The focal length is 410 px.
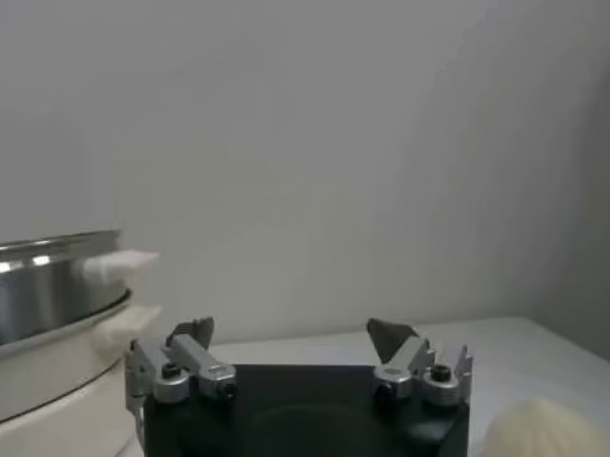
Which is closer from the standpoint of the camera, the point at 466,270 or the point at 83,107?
the point at 83,107

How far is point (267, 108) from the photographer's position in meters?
0.618

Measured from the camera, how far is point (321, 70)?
0.614m

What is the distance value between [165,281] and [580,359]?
0.575m

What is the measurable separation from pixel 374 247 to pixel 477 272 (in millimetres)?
168

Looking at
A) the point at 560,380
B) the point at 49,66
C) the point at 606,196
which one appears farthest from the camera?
the point at 606,196

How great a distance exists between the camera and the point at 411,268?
0.665 m

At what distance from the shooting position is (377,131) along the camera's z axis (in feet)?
2.084

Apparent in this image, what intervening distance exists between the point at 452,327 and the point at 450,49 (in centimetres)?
41.5

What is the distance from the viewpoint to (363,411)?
0.141 meters

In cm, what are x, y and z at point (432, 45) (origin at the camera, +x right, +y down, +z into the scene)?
(18.5, -26.7, 61.6)

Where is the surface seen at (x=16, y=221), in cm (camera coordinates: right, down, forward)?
(-45.2, -1.1, 60.9)

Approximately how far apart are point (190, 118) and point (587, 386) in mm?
589

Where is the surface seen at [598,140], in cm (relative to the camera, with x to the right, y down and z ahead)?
(43.9, -13.1, 65.2)

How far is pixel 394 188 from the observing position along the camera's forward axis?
64.8cm

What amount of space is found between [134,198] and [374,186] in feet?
1.224

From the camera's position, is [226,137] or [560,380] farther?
[226,137]

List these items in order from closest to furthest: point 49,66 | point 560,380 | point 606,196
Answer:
point 560,380 → point 49,66 → point 606,196

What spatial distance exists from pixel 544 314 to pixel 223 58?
63.8cm

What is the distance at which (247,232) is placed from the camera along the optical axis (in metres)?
0.649

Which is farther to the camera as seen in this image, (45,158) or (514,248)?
(514,248)

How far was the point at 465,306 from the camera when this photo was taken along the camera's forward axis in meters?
0.674

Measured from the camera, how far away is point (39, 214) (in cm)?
60.9
